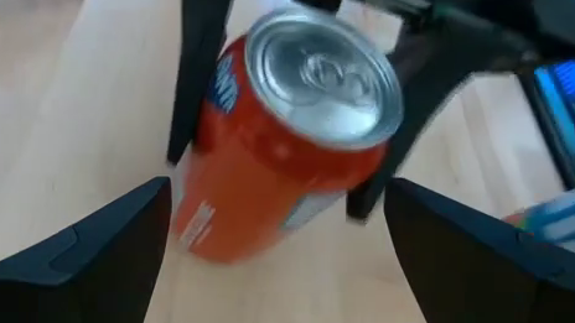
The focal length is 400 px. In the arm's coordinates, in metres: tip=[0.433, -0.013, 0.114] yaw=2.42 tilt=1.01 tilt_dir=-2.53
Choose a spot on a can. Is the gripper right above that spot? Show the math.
Can: at (331, 81)
Going straight down, the gripper lands at: (181, 289)
Error right in the image: about 0.015 m
Error up in the image: about 0.034 m
Image right, in the arm's axes = (cos(yaw), sin(yaw)) = (cos(2.42), sin(2.42)) = (-0.751, 0.661)
Image up, in the arm's axes = (-sin(yaw), cos(yaw)) = (-0.661, -0.751)
Move = error right * image right + error up * image up = 0.015 * (-0.751, 0.661) + 0.034 * (-0.661, -0.751) = (-0.034, -0.016) m
Goal = tip + move = (0.433, -0.013) + (-0.034, -0.016) = (0.399, -0.029) m
Distance to move = sqrt((-0.034)^2 + (-0.016)^2) = 0.038 m
Lined up (within 0.02 m)? 0.038 >= 0.02, so no
